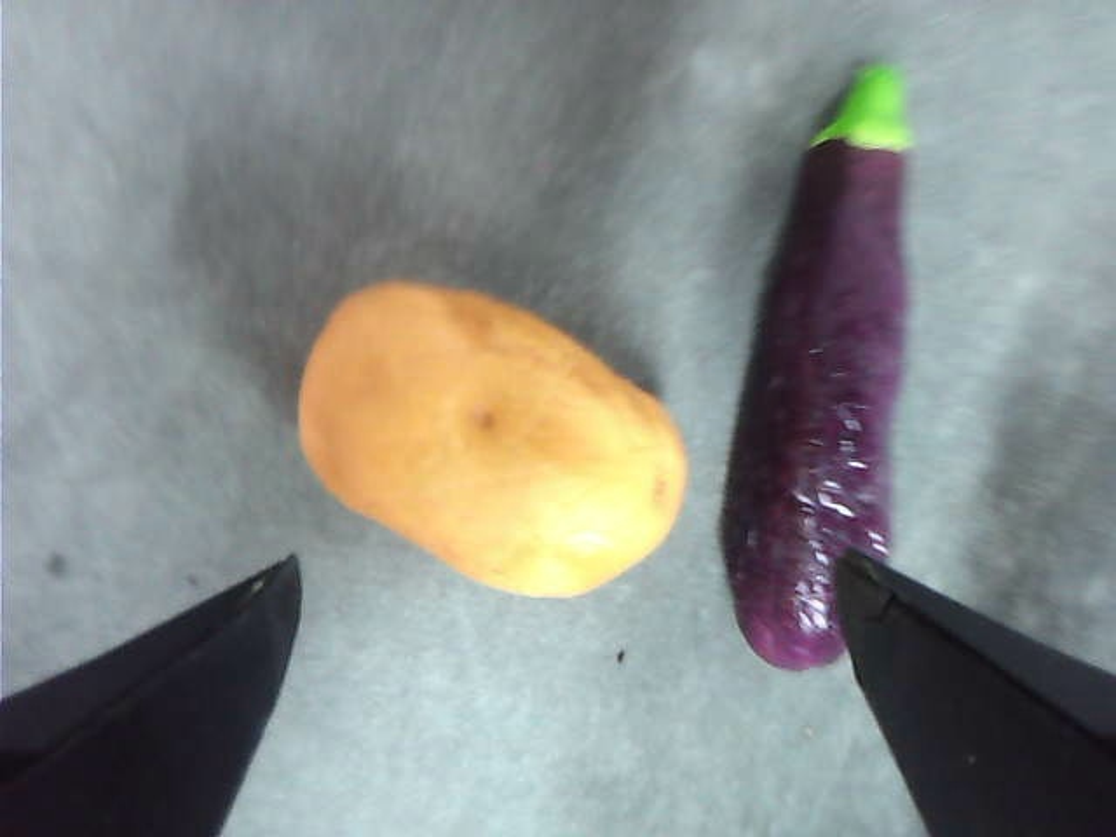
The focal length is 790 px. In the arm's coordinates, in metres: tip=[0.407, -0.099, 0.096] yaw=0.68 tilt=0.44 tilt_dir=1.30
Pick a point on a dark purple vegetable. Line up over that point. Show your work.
Dark purple vegetable: at (808, 492)
Where the gripper would land: (521, 540)
Gap right in the picture ≈ 0.082 m
Gap up in the picture ≈ 0.000 m
Picture right, in the arm's axes = (cos(yaw), sin(yaw)) = (cos(0.68), sin(0.68)) = (0.778, 0.629)
Picture up, in the arm's axes = (-sin(yaw), cos(yaw)) = (-0.629, 0.778)
Move = gap right × picture right + gap up × picture up = 0.082 × (0.778, 0.629) + 0.000 × (-0.629, 0.778) = (0.064, 0.052) m
Goal = tip + move = (0.407, -0.099) + (0.064, 0.052) = (0.471, -0.047) m
Length of the move = √(0.064² + 0.052²) = 0.082 m
Already lined up (within 0.02 m)? 0.082 ≥ 0.02, so no
